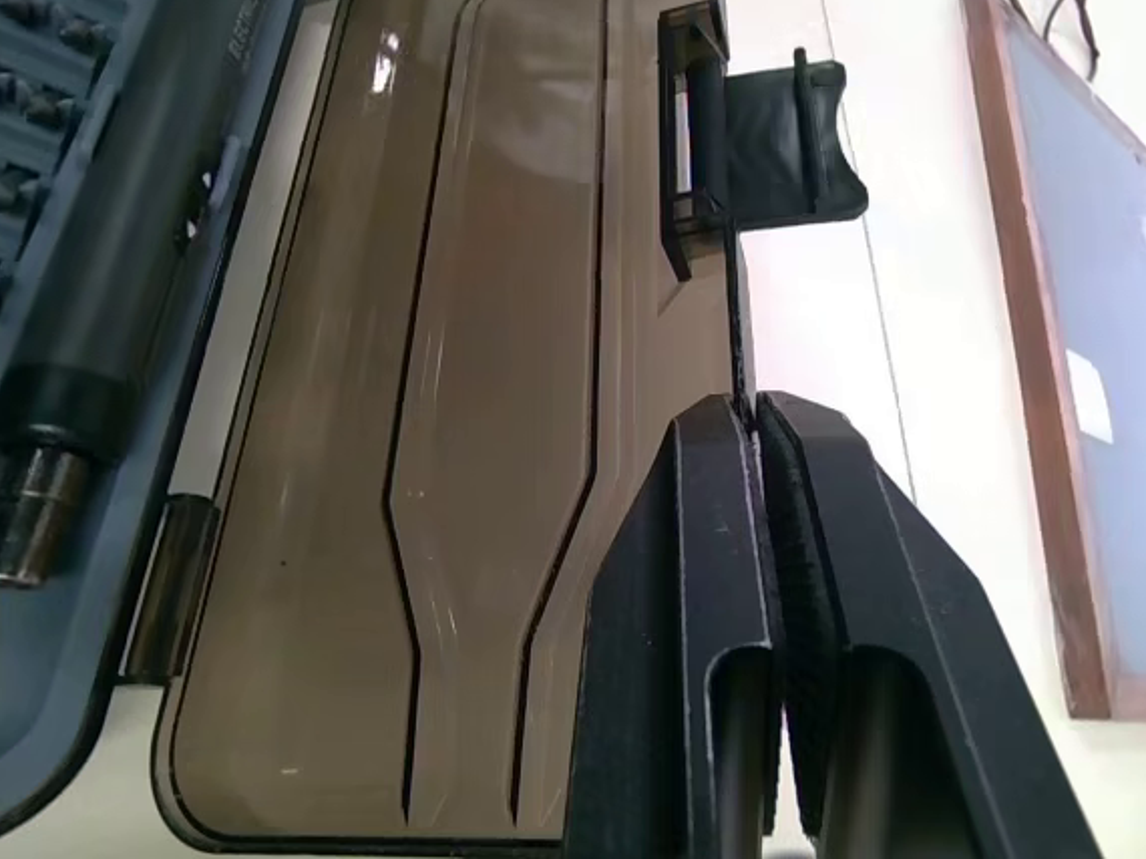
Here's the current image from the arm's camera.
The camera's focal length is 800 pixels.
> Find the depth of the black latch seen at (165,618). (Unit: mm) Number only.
122
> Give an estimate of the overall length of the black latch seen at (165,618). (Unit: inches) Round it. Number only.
1
